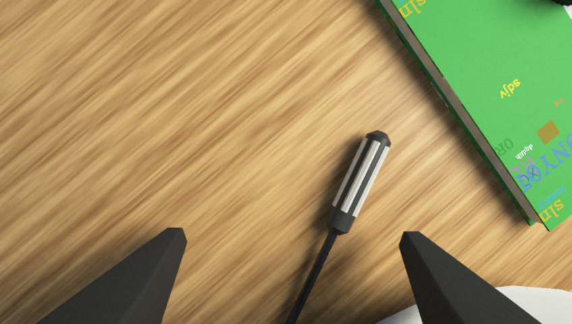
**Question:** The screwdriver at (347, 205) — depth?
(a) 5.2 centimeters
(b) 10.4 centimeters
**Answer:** (b)

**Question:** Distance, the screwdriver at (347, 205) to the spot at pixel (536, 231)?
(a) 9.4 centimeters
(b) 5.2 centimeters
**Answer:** (a)

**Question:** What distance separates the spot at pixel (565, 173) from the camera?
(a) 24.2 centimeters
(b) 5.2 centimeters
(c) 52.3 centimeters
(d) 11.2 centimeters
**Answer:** (d)

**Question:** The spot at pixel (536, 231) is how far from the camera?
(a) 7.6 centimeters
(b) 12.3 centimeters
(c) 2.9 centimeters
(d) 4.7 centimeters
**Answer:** (b)

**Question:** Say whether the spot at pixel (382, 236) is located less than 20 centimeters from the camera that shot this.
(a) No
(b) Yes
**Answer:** (b)

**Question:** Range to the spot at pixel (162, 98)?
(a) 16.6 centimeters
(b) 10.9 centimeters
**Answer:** (b)

